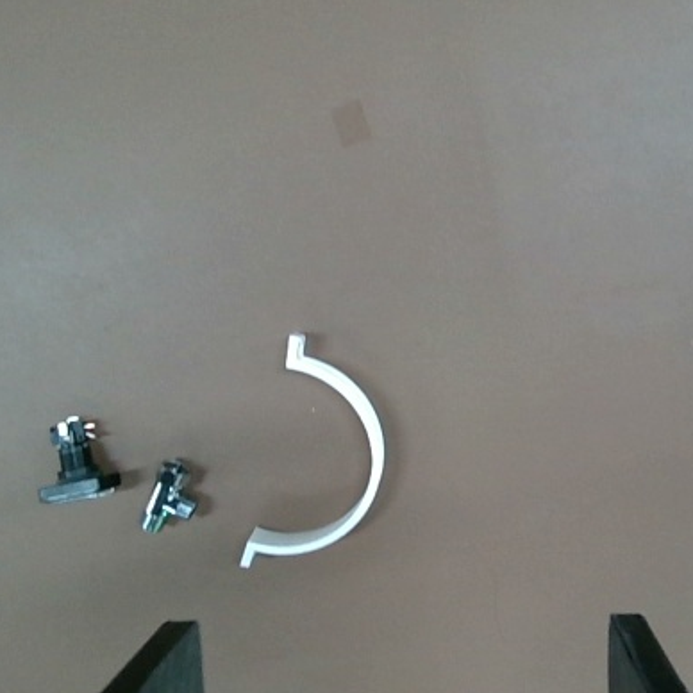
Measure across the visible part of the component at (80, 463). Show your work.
Physical size: about 6.6 cm
Opposite edges: (80, 417), (80, 499)
Size in the image = 499 - 417 = 82 px
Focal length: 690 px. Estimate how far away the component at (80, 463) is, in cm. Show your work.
Depth = focal length * physical size / size in the image = 690 * 6.6 / 82 = 55.5 cm
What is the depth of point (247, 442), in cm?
56.5
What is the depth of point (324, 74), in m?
0.52
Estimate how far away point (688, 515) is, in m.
0.57
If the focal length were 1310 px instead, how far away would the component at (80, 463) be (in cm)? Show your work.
Depth = focal length * physical size / size in the image = 1310 * 6.6 / 82 = 105.4 cm
